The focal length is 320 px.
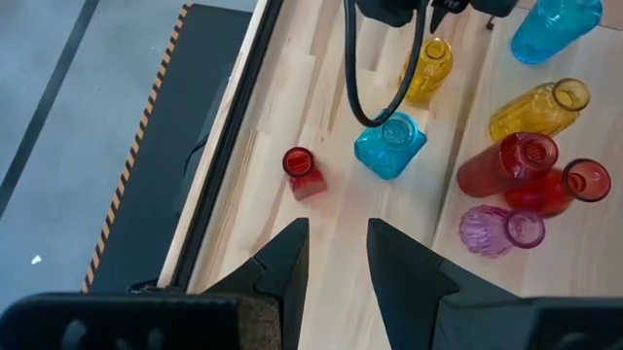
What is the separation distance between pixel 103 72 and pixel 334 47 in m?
1.499

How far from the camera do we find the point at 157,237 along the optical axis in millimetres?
1320

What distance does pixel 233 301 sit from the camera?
35 mm

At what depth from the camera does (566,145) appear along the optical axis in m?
0.410

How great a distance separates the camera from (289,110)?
0.498 metres

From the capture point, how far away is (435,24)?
1.127ft

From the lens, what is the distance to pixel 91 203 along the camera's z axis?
139.3cm

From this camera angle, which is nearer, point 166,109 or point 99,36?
point 166,109

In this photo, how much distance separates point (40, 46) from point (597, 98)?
2.197 metres

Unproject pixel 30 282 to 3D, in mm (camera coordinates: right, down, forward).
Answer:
(-1221, 452, 1347)

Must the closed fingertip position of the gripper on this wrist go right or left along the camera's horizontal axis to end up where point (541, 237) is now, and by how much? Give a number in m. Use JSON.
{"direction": "right", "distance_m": 0.199}

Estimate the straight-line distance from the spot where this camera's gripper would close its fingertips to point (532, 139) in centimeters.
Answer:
26.7

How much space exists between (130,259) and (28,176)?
66.8 centimetres

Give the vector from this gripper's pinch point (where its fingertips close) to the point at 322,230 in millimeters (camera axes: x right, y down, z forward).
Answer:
(3, 58, 347)

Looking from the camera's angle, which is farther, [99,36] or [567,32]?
[99,36]

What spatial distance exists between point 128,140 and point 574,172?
1.593m

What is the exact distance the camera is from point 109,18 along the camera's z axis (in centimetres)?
159.1

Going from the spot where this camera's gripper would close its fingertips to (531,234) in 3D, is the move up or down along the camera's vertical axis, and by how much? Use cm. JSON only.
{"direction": "down", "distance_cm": 3.3}

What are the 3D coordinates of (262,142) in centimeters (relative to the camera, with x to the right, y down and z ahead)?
(-7.9, -5.5, 49.0)

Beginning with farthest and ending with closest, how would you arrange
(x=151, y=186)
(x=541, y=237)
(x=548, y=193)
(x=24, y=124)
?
(x=24, y=124) → (x=151, y=186) → (x=548, y=193) → (x=541, y=237)

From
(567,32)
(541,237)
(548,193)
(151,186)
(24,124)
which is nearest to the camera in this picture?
(541,237)

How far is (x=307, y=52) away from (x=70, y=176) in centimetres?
144.6

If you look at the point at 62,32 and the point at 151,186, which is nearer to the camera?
the point at 151,186

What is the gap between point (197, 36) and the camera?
1.502 meters

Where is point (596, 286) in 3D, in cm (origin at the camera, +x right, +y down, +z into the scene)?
(33.9, 13.0, 37.4)

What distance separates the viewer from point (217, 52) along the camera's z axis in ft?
4.829

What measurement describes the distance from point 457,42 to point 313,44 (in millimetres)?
229
